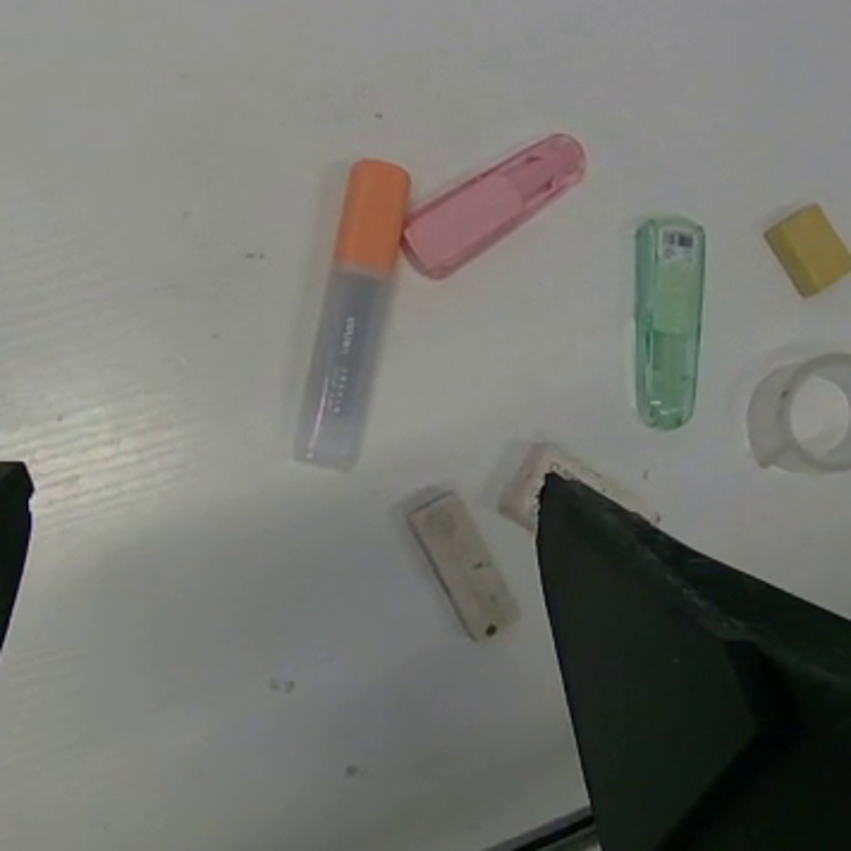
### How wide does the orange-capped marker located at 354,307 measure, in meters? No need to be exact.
0.02 meters

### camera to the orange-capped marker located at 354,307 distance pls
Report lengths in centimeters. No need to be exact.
36 centimeters

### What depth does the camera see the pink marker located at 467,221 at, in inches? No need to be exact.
14 inches

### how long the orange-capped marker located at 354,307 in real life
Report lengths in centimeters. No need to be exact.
12 centimeters

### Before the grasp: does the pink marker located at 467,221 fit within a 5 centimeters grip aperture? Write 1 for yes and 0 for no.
1

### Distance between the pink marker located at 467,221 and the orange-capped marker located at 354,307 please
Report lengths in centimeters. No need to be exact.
5 centimeters

